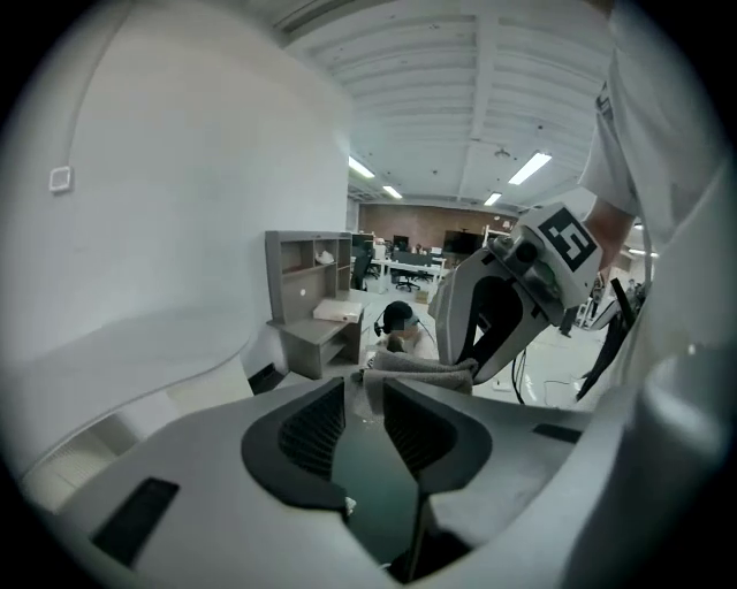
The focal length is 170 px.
Question: Depth reading at pixel (x=324, y=306)? In mm, please. No need to be exact. Format: JSON
Answer: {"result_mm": 1311}

Question: Which lies at the greater depth: pixel (x=468, y=224) or pixel (x=260, y=289)? Format: JSON
Answer: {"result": "pixel (x=468, y=224)"}

Question: Looking at this photo, what's the depth of pixel (x=329, y=226)? In mm, please. No need to be exact. Format: JSON
Answer: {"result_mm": 1576}

Question: What's the depth of pixel (x=491, y=364) in this frame? In mm, please. No need to be exact. Format: JSON
Answer: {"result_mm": 107}

Question: Is pixel (x=394, y=381) in excess of 240 mm from the lens? Format: JSON
Answer: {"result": false}

Question: From the camera, how far is pixel (x=236, y=411)? In mm, please. No need to be exact. Format: JSON
Answer: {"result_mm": 60}

